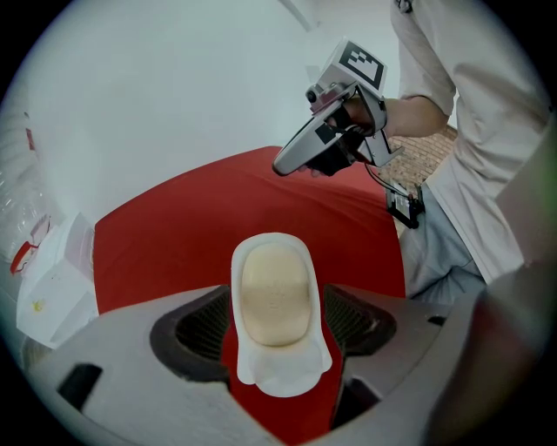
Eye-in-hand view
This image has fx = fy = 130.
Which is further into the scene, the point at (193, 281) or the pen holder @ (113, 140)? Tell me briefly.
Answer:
I can't answer that: there isn't a pen holder in the photo.
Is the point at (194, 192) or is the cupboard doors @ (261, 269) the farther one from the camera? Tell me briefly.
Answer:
I can't find the cupboard doors in this picture.
